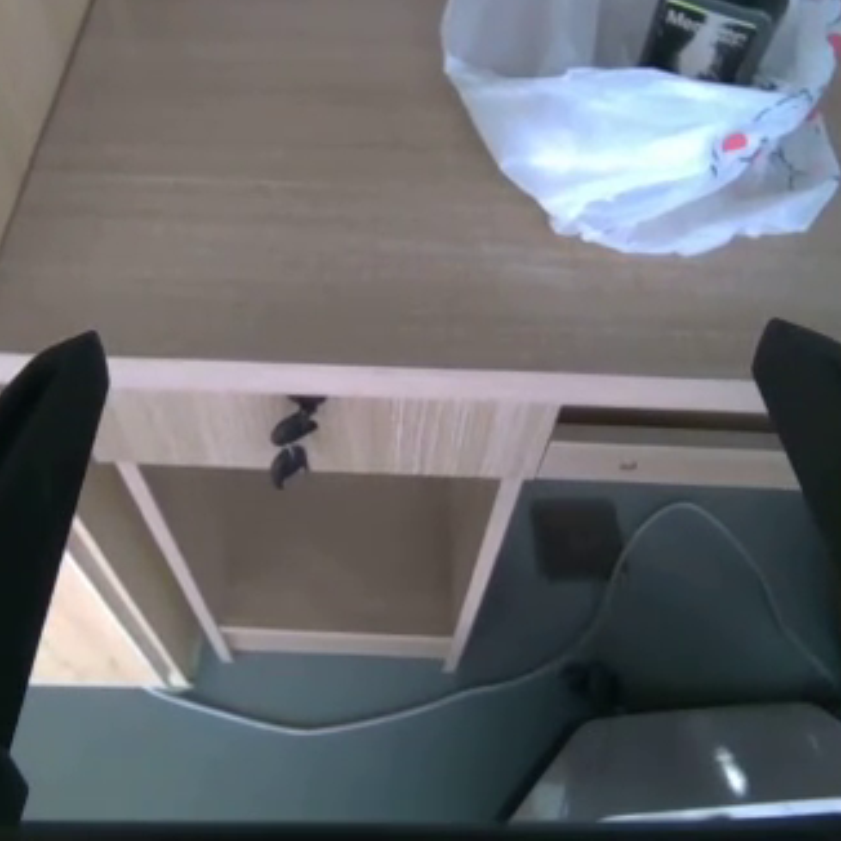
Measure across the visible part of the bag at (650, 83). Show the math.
True span ≈ 20.4 cm
Opposite edges: (455, 83), (826, 83)
Span in pixels = 826 - 455 = 371 px
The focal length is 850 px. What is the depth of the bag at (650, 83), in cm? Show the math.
Depth = focal length * true span / span in pixels = 850 * 20.4 / 371 = 46.7 cm
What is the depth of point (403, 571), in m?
1.03
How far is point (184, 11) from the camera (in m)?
0.61
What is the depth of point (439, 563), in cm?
103.3
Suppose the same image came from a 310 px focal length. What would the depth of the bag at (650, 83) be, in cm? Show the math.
Depth = focal length * true span / span in pixels = 310 * 20.4 / 371 = 17.0 cm
